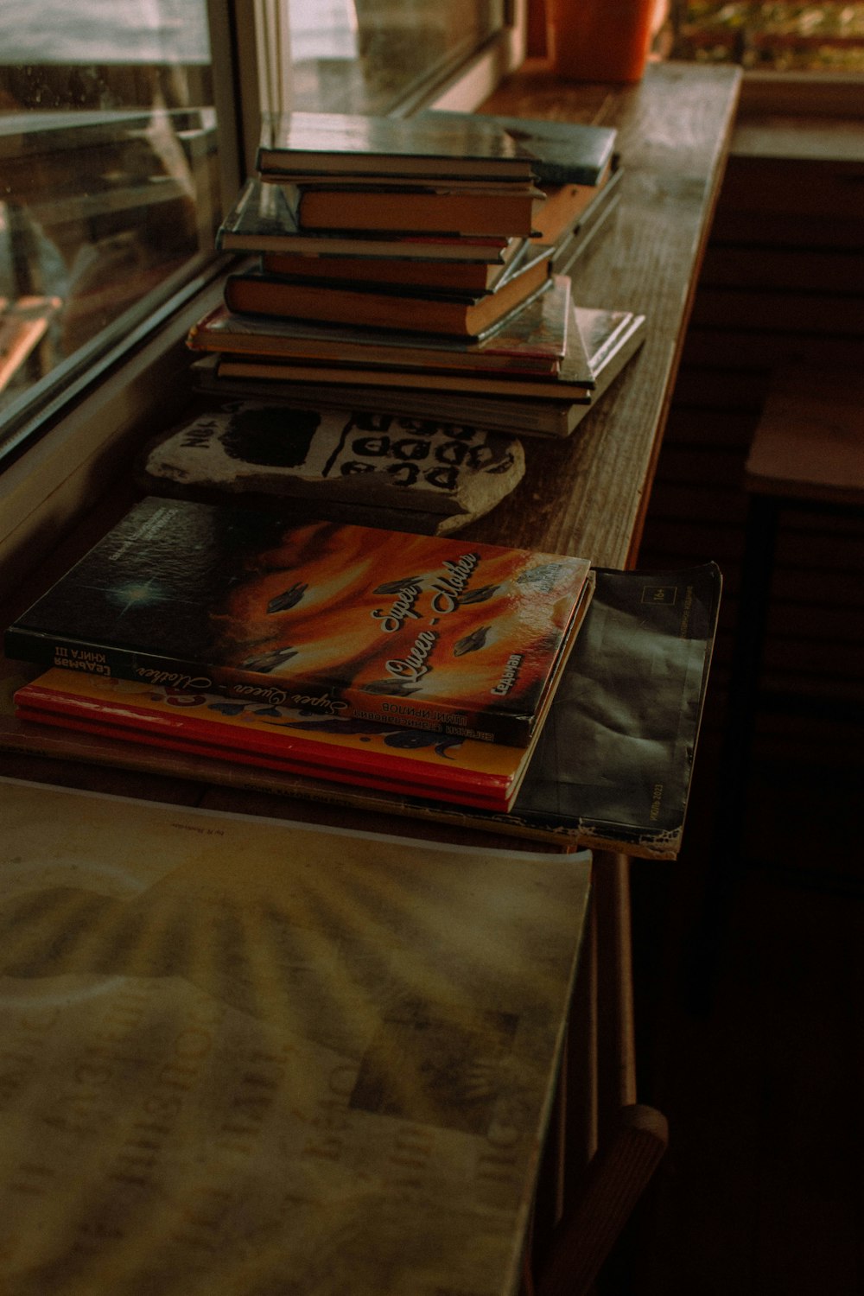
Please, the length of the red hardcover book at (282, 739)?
The physical length of the red hardcover book at (282, 739) comes to roughly 28.5cm.
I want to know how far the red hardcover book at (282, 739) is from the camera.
The range from the camera to the red hardcover book at (282, 739) is 95.6cm.
